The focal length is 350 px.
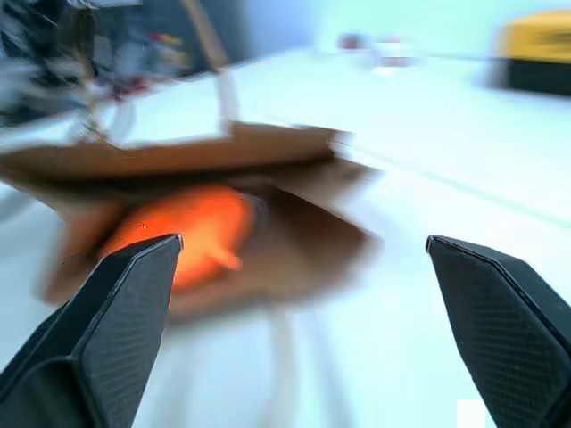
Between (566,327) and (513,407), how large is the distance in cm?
2.0

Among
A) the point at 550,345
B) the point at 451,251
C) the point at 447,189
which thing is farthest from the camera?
the point at 447,189

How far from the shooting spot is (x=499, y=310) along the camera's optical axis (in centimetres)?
6.9

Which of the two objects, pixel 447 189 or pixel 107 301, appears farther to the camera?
pixel 447 189

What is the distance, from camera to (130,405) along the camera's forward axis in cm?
7.0

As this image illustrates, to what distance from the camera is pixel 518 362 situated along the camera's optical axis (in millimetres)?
64

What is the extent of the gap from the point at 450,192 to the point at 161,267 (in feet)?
0.87

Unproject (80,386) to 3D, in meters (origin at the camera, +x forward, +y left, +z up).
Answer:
(0.057, 0.033, -0.028)

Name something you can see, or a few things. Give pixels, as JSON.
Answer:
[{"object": "orange toy", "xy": [180, 229]}]

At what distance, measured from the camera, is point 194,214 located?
0.23m

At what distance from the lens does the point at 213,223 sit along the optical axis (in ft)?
0.74

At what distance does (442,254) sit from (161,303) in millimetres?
76

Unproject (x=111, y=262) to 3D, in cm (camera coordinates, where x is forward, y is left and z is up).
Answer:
(7.2, 3.5, -1.0)

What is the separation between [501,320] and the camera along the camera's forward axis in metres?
0.07

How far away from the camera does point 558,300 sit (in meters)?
0.06

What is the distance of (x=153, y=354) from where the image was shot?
82 mm

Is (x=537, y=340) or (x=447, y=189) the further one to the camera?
(x=447, y=189)
